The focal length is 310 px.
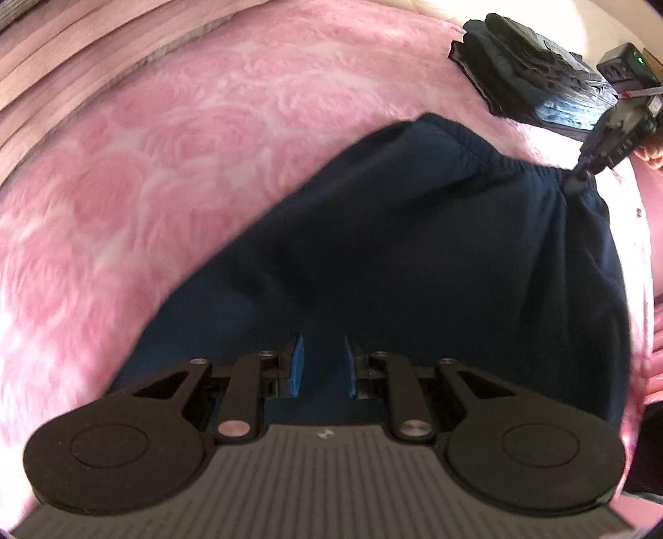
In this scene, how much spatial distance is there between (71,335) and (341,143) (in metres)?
0.324

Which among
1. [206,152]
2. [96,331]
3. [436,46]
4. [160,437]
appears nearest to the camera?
[160,437]

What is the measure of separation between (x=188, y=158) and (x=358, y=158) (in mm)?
173

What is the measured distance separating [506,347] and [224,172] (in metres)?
0.296

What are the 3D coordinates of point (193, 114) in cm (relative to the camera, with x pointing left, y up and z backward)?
(16.5, 18.6, -30.7)

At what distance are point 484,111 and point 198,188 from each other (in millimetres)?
394

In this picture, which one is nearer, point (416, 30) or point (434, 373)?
point (434, 373)

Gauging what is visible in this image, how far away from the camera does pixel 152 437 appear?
0.051 meters

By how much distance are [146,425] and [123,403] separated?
0.041 ft

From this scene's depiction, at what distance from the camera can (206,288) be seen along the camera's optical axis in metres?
0.217

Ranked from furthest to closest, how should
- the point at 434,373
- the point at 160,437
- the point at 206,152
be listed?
the point at 206,152, the point at 434,373, the point at 160,437

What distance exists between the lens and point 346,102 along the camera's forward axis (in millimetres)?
336

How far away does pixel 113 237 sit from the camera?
0.765 feet

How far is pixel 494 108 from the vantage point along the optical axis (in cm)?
35.6

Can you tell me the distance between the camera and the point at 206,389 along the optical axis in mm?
85

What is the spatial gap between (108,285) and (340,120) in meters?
0.293

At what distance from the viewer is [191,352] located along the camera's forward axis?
7.44 inches

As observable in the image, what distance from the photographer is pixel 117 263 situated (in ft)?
0.751

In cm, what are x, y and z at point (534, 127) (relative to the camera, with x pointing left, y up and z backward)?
(-32.4, 22.8, -37.2)

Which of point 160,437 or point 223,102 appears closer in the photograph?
point 160,437

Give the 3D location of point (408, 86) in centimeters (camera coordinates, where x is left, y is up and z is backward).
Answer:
(-11.0, 26.2, -37.2)

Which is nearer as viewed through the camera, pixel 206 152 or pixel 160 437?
pixel 160 437

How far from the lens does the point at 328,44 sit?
0.418 meters
